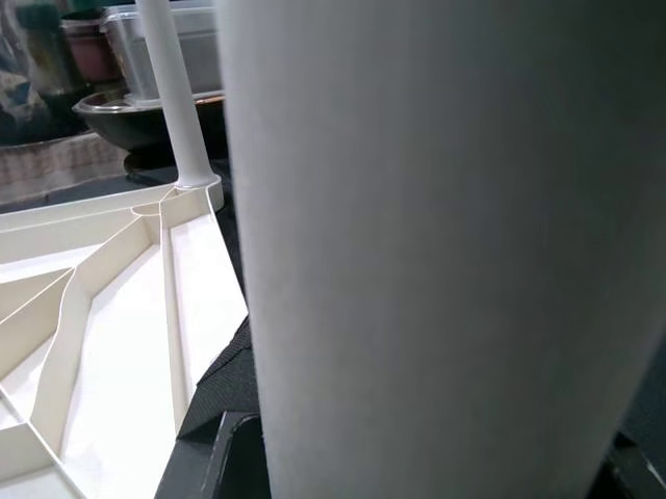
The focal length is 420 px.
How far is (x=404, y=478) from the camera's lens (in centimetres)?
5.7

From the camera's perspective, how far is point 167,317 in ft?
0.84

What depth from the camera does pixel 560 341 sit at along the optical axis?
0.158ft

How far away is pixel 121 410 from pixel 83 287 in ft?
0.42

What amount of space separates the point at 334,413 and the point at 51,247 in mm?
434

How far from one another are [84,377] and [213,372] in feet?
0.71

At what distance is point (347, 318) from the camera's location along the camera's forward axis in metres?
0.05

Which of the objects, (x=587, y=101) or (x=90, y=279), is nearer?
(x=587, y=101)

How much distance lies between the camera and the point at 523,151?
41 mm

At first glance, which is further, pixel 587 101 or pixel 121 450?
pixel 121 450

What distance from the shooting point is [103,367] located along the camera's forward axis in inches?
9.78

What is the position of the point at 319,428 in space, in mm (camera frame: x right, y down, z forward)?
(-2, 25, 58)

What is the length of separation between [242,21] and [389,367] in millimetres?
42

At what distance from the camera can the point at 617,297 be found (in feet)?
0.15

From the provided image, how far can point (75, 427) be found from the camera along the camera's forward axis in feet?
0.69

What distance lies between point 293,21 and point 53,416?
24.0cm

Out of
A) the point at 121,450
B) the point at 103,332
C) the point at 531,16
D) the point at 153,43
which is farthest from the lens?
the point at 153,43

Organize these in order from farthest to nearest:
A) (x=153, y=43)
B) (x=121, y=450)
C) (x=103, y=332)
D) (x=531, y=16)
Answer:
1. (x=153, y=43)
2. (x=103, y=332)
3. (x=121, y=450)
4. (x=531, y=16)

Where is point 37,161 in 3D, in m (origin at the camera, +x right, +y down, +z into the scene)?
(-0.626, -0.175, 0.882)

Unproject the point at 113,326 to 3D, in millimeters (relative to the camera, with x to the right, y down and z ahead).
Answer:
(-149, 56, 283)

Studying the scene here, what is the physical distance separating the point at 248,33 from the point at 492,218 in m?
0.03

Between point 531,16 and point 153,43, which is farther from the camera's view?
point 153,43

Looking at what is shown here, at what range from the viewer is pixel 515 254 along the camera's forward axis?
44mm
